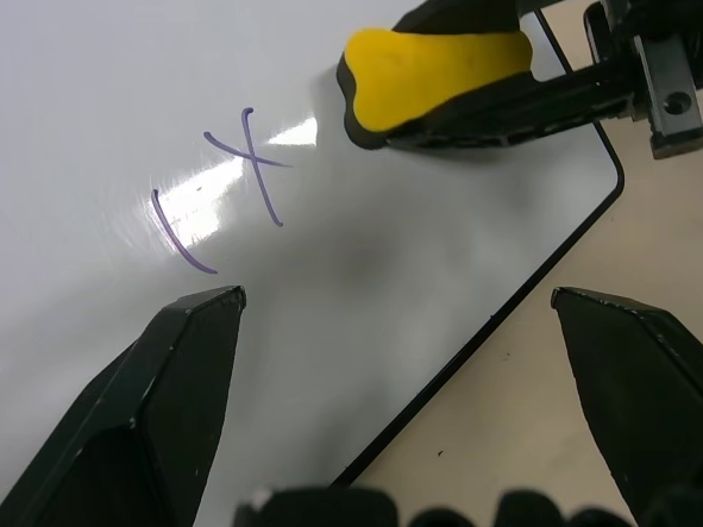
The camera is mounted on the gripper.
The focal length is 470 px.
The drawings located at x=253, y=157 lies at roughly 14.9cm from the camera.
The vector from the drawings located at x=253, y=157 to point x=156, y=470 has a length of 10.5cm.
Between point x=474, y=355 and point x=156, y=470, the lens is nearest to point x=156, y=470.
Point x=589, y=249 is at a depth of 21.2cm.
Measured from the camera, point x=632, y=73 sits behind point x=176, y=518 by 6.2cm.
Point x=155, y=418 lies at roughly 6.4cm from the camera.
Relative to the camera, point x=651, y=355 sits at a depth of 7.2cm.
